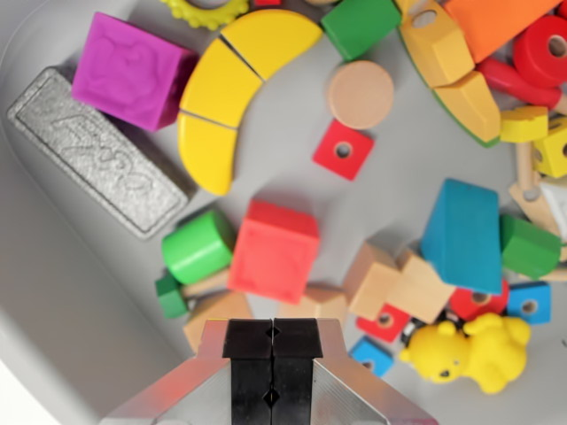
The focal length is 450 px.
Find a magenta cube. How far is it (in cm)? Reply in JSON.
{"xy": [133, 74], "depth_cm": 27.7}
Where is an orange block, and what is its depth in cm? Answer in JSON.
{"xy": [491, 22], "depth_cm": 29.4}
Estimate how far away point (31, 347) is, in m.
0.265
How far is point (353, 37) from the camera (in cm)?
28.8
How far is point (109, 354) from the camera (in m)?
0.310
